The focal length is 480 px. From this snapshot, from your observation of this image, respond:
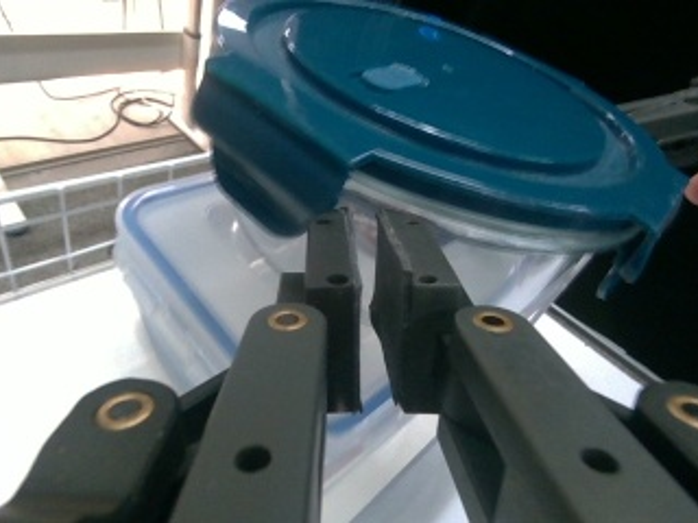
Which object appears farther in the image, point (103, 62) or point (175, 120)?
point (175, 120)

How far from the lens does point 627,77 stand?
902mm

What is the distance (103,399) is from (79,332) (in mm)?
433

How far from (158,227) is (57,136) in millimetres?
1875

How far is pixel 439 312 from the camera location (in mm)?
86

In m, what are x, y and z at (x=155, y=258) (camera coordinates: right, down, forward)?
(-0.066, -0.001, 0.160)

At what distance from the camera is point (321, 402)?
64mm

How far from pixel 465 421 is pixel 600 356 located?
611 millimetres

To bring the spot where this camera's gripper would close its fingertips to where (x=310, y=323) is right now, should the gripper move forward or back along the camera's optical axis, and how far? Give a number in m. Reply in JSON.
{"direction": "back", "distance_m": 0.031}

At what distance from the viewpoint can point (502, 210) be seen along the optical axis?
0.14m

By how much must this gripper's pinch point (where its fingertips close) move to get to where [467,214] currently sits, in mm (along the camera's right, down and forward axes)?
(35, -10, 38)

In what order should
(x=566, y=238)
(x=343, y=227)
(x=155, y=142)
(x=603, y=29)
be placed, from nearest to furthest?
(x=343, y=227) < (x=566, y=238) < (x=603, y=29) < (x=155, y=142)

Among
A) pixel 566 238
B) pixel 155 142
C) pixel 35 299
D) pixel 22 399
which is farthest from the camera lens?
pixel 155 142

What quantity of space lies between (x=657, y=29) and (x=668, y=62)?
2.39 inches

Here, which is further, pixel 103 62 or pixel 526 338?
pixel 103 62

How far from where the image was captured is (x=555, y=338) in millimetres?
607

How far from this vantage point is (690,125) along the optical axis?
21.7 cm

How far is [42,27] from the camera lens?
4.734 ft

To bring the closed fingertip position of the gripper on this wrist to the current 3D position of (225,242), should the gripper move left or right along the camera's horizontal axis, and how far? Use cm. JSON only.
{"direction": "left", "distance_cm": 4.7}

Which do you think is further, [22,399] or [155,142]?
[155,142]

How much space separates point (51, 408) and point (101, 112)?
183.2 cm

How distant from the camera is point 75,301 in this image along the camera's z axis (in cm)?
45.5

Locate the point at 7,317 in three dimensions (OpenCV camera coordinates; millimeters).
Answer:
(-316, 52, 423)

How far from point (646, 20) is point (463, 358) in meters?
1.04

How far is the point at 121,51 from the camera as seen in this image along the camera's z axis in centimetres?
160.8

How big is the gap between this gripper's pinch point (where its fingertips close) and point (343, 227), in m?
0.004

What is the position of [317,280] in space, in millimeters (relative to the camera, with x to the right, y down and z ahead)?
(-6, 3, 87)
